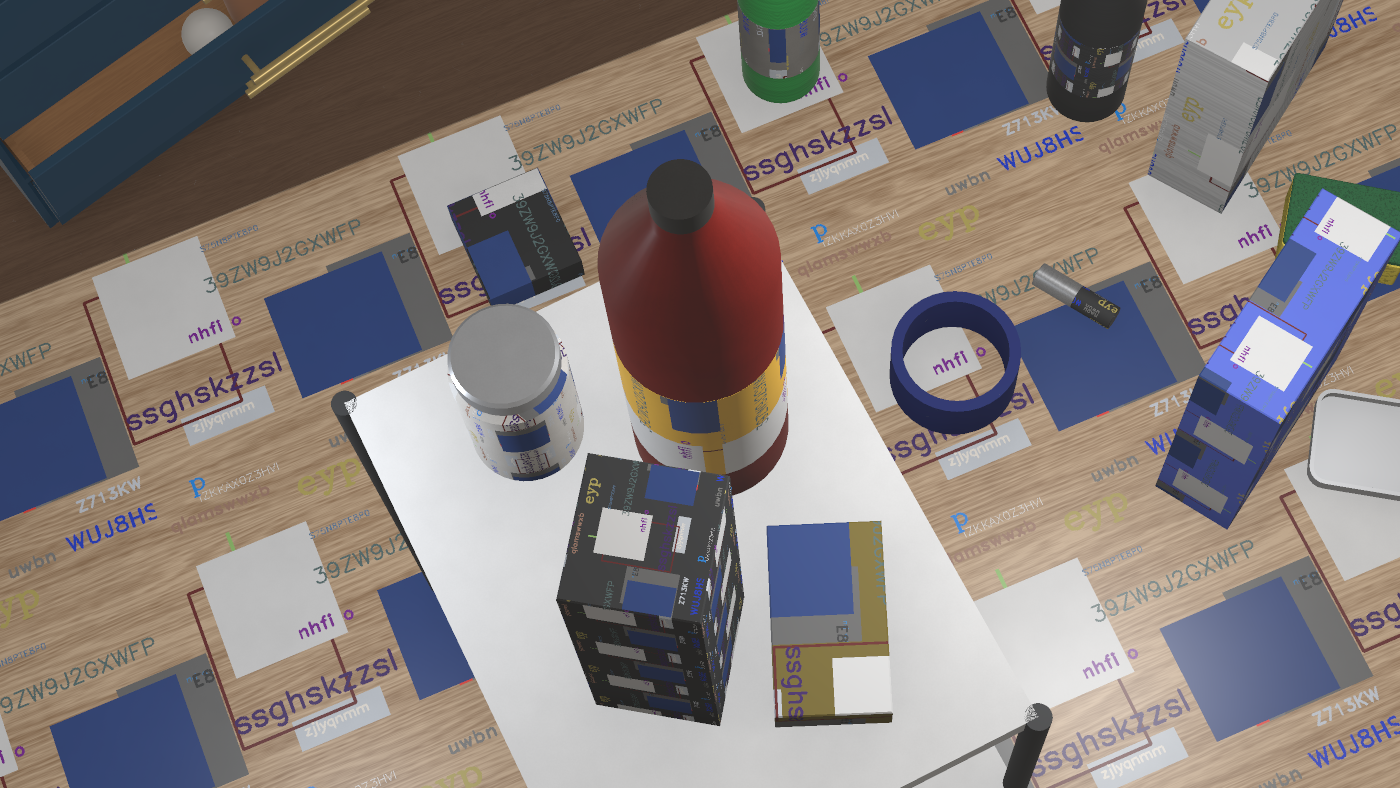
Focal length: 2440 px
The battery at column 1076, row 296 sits 1.78 metres from the camera.
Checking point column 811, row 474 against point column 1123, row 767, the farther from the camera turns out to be point column 1123, row 767.
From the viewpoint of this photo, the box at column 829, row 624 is 1.31 metres away.
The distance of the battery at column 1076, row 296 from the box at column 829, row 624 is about 0.54 metres.
